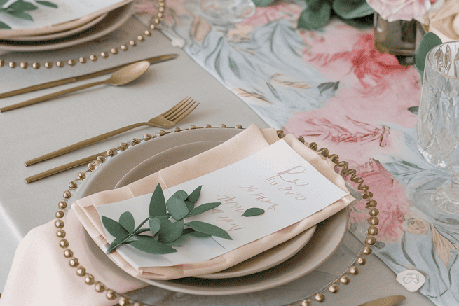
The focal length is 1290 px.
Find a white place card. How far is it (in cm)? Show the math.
Location: (235, 195)
Endpoints: (108, 241), (328, 178)
Span in pixels = √((328 − 108)² + (241 − 178)²) = 229 px
Actual span ≈ 23.6 cm
Depth = focal length × actual span ÷ span in pixels = 1290 × 23.6 ÷ 229 = 132.9 cm
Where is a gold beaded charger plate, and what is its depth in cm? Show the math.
Location: (220, 304)
Endpoints: (57, 237), (364, 265)
Span in pixels = √((364 − 57)² + (265 − 237)²) = 308 px
Actual span ≈ 29.7 cm
Depth = focal length × actual span ÷ span in pixels = 1290 × 29.7 ÷ 308 = 124.4 cm
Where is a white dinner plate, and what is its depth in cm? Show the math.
Location: (186, 149)
Endpoints: (116, 155), (309, 272)
Span in pixels = √((309 − 116)² + (272 − 155)²) = 226 px
Actual span ≈ 23.8 cm
Depth = focal length × actual span ÷ span in pixels = 1290 × 23.8 ÷ 226 = 135.8 cm
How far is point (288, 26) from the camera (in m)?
1.785
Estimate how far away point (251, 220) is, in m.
1.300
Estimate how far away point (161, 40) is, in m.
1.729
